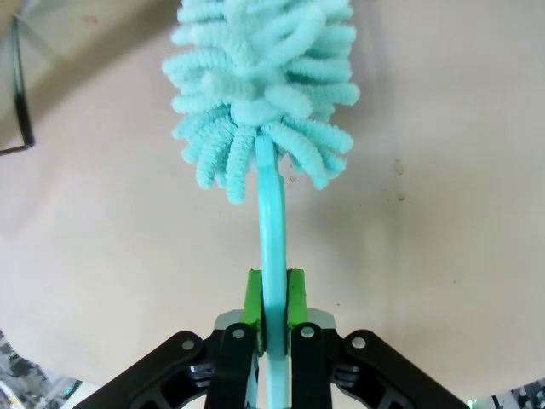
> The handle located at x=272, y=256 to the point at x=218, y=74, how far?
0.066 m
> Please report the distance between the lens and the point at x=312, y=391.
0.074 m
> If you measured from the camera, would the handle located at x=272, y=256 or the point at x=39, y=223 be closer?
the handle located at x=272, y=256
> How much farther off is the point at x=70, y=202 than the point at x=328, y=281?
0.053 m
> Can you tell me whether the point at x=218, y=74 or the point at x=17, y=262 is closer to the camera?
the point at x=218, y=74
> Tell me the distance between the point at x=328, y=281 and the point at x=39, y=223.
0.377 m
